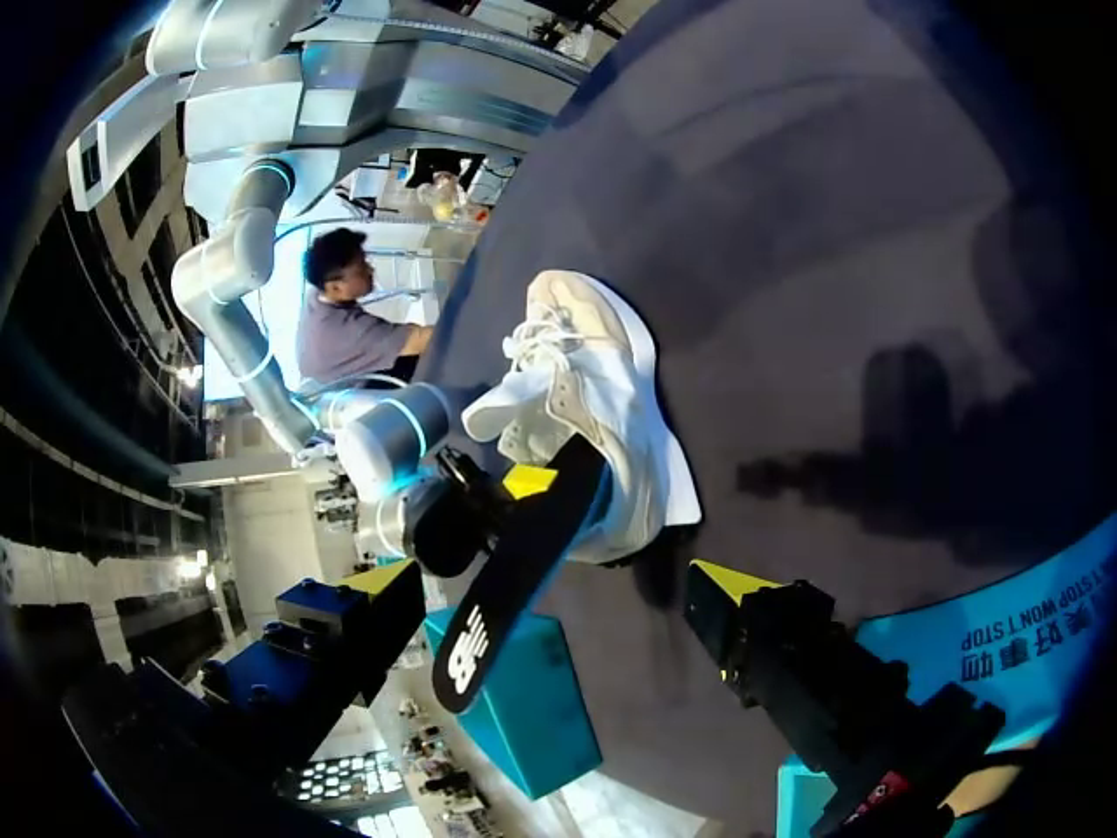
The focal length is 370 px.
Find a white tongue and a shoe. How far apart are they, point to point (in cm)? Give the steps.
White tongue: pixel (491, 414), depth: about 26.8 cm
Shoe: pixel (580, 353), depth: about 29.2 cm
Difference across the image: about 8.4 cm
Depth difference = 29.2 - 26.8 = 2.4 cm
Total distance = sqrt(difference across the image^2 + depth difference^2) = sqrt(8.4^2 + 2.4^2) = 8.7 cm
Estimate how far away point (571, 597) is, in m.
0.45
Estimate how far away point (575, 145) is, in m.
0.36
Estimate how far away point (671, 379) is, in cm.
30.3
